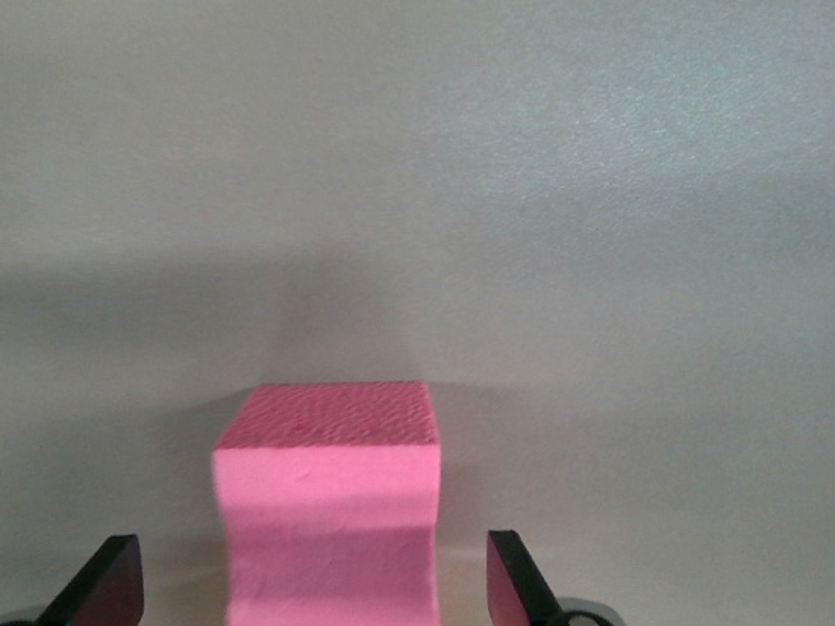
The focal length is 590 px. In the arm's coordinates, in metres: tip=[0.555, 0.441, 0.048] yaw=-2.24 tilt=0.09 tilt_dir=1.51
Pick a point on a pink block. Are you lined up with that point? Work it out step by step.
Pink block: pixel (328, 510)
Spot straight below the gripper: (315, 543)
Error right in the image ≈ 0.005 m
Error up in the image ≈ 0.016 m
Image right, in the arm's axes = (cos(yaw), sin(yaw)) = (cos(-2.24), sin(-2.24)) = (-0.620, -0.784)
Image up, in the arm's axes = (-sin(yaw), cos(yaw)) = (0.784, -0.620)
Move = error right × image right + error up × image up = 0.005 × (-0.620, -0.784) + 0.016 × (0.784, -0.620) = (0.009, -0.014) m
Goal = tip + move = (0.555, 0.441) + (0.009, -0.014) = (0.564, 0.427) m
Distance to move = √(0.009² + (-0.014)²) = 0.017 m
Lined up (within 0.02 m)? 0.017 < 0.02, so yes
